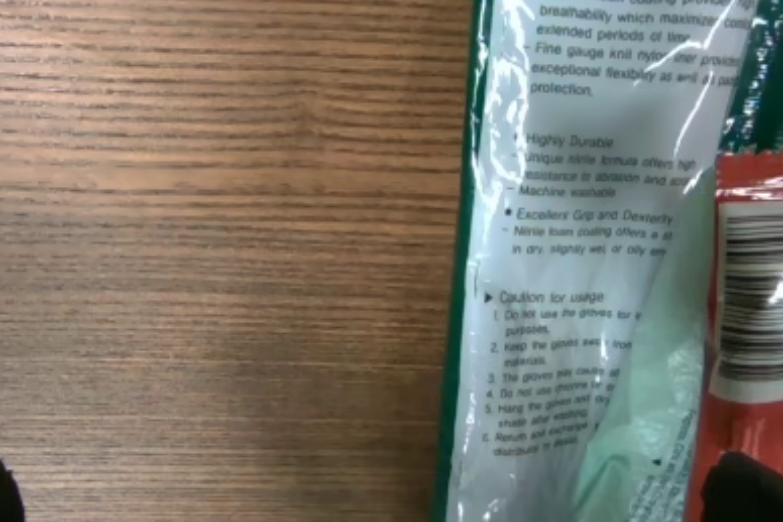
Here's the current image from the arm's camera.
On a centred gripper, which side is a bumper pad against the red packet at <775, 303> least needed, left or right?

left

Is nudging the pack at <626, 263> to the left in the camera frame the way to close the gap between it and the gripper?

yes

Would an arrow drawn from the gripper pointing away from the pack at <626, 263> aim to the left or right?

left

